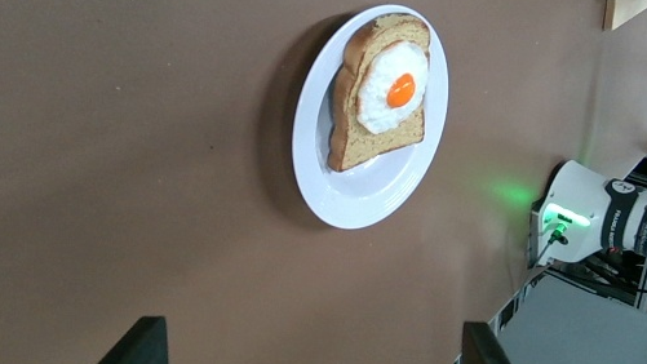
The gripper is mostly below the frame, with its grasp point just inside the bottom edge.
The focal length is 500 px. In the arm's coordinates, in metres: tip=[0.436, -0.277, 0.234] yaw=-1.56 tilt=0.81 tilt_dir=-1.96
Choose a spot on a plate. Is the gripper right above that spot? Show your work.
Plate: pixel (318, 167)
Where the gripper would land: (75, 161)
Error right in the picture ≈ 0.187 m
Error up in the picture ≈ -0.052 m
Picture right, in the arm's axes = (cos(yaw), sin(yaw)) = (cos(-1.56), sin(-1.56)) = (0.011, -1.000)
Picture up, in the arm's axes = (-sin(yaw), cos(yaw)) = (1.000, 0.011)
Move = error right * picture right + error up * picture up = 0.187 * (0.011, -1.000) + (-0.052) * (1.000, 0.011) = (-0.050, -0.188) m
Goal = tip + move = (0.436, -0.277) + (-0.050, -0.188) = (0.386, -0.465) m
Length of the move = sqrt((-0.050)^2 + (-0.188)^2) = 0.195 m
Lined up (within 0.02 m)? 0.195 >= 0.02, so no
